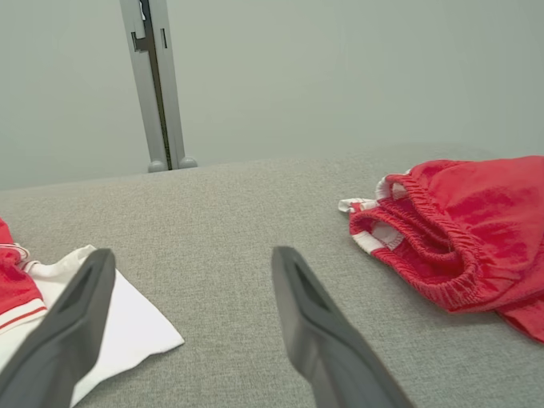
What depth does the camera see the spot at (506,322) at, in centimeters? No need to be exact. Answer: The spot at (506,322) lies at roughly 27 cm from the camera.
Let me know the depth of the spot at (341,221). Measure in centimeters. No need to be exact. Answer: From the viewpoint of this photo, the spot at (341,221) is 37 cm away.
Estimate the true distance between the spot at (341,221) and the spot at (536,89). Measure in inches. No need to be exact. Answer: The Euclidean distance from the spot at (341,221) to the spot at (536,89) measures 31 in.
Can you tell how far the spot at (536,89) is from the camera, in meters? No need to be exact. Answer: The depth of the spot at (536,89) is 0.94 m.
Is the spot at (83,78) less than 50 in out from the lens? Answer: Yep
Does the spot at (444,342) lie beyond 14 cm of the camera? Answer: Yep
